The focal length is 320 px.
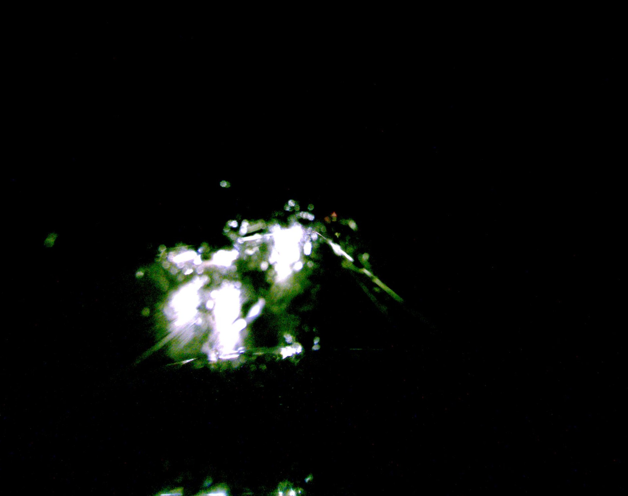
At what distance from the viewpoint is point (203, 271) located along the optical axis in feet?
35.5

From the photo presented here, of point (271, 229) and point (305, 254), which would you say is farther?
point (271, 229)

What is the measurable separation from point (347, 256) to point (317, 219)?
29.5 metres

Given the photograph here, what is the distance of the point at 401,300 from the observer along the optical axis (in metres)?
6.33

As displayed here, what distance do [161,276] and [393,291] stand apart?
767 centimetres

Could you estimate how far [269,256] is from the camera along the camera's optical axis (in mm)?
16217

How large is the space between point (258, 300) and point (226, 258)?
4.57m

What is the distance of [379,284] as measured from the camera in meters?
8.15

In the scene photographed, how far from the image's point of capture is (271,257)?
51.6 ft

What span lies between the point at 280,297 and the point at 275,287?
111cm

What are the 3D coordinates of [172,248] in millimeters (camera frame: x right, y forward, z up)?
(-6241, 14079, -1)

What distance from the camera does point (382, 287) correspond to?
7887mm

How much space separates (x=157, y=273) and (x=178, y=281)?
7.92ft

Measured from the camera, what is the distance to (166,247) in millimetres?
13687

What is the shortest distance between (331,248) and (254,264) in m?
9.41

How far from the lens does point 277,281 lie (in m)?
8.95

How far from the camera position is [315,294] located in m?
7.18

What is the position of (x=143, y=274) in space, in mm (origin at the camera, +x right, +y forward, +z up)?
(-5774, 10820, -886)

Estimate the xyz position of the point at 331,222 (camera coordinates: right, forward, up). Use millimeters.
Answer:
(2488, 44650, 3509)
